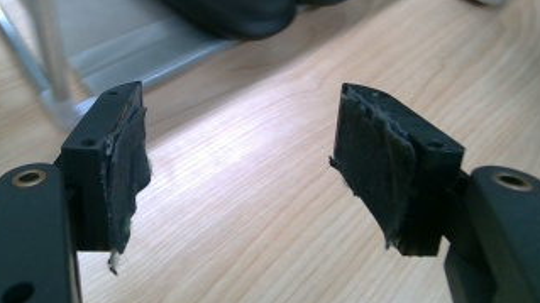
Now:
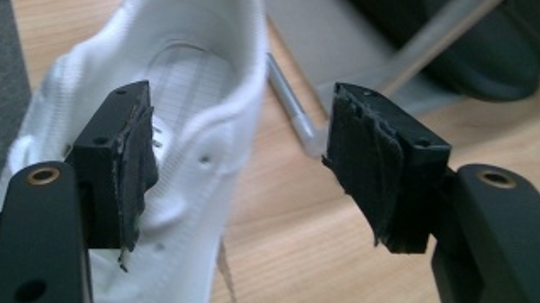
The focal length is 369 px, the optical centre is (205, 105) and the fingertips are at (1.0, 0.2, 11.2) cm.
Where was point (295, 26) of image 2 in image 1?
[52, 0]
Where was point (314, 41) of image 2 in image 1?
[74, 13]
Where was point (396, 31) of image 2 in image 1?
out of view
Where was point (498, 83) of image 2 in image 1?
[258, 21]
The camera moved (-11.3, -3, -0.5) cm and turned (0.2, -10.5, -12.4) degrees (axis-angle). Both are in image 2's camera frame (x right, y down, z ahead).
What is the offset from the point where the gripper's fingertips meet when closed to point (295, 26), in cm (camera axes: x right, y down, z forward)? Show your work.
Match in image 1: (52, 0)
Lens distortion: small
Corrected for the turn = (52, 0) rotated by (-0.2, 10.5, 12.4) degrees = (150, -15)
Shift in x = 150 − 295 = -145 px
Pixels from centre = 150 − 205 = -55 px
Depth = (focal length × move right − pixels from centre × move ahead) ÷ shift = (369 × (-11.3) − (-55) × (-0.5)) ÷ (-145) = (-4169.7 − 27.5) ÷ (-145) = -4197.2 ÷ (-145) = 28.9 cm
Right of the camera = (x − centre x) × depth ÷ focal length = (295 − 205) × 28.9 ÷ 369 = 7.0 cm
Down from the camera = (y − centre y) × depth ÷ focal length = (26 − 105) × 28.9 ÷ 369 = -6.2 cm
Offset = (right, down, depth) − fingertips = (7.0, -6.2, 28.9) − (1.0, 0.2, 11.2) = (6.0, -6.4, 17.7) cm
Between the fingers? no
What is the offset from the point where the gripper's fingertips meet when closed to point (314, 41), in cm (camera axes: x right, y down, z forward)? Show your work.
Match in image 1: (74, 13)
Lens distortion: small
Corrected for the turn = (74, 13) rotated by (-0.2, 10.5, 12.4) degrees = (167, 0)
Shift in x = 167 − 314 = -147 px
Pixels from centre = 167 − 205 = -38 px
Depth = (focal length × move right − pixels from centre × move ahead) ÷ shift = (369 × (-11.3) − (-38) × (-0.5)) ÷ (-147) = (-4169.7 − 19) ÷ (-147) = -4188.7 ÷ (-147) = 28.5 cm
Right of the camera = (x − centre x) × depth ÷ focal length = (314 − 205) × 28.5 ÷ 369 = 8.4 cm
Down from the camera = (y − centre y) × depth ÷ focal length = (41 − 105) × 28.5 ÷ 369 = -4.9 cm
Offset = (right, down, depth) − fingertips = (8.4, -4.9, 28.5) − (1.0, 0.2, 11.2) = (7.4, -5.1, 17.3) cm
Between the fingers? no
